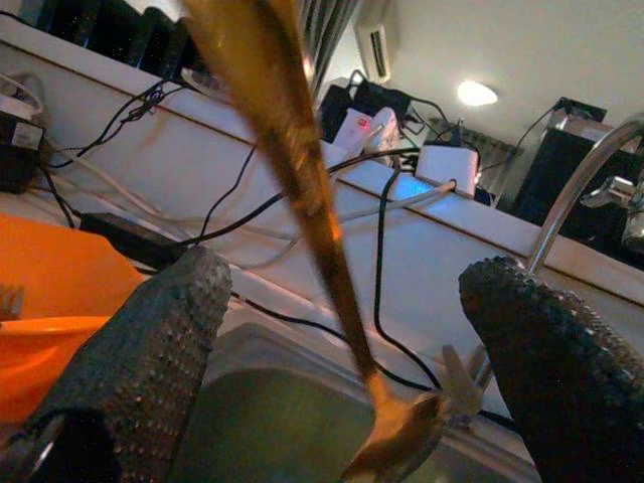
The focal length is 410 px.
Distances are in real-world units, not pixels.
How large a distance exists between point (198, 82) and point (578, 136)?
18.99 inches

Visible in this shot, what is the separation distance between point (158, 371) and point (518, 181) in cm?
59.2

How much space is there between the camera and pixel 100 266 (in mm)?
323

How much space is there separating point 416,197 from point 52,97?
563mm

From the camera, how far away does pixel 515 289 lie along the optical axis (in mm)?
82

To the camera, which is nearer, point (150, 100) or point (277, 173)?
point (277, 173)

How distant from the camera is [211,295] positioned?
86mm

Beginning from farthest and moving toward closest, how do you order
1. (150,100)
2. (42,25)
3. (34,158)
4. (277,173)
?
(42,25)
(34,158)
(150,100)
(277,173)

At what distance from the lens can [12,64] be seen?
621mm

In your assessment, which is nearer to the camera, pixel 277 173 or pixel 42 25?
pixel 277 173

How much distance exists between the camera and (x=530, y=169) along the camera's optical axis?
1.758 ft

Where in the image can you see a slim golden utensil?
(293, 171)

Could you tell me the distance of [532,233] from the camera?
0.432 m

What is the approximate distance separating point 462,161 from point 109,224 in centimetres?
43.8

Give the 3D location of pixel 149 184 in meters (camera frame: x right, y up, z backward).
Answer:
(-0.237, 0.074, -0.555)

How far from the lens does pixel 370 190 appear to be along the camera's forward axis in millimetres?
476

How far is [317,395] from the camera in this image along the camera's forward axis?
405mm

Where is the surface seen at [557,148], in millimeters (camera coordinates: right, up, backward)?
(310, 117, -517)
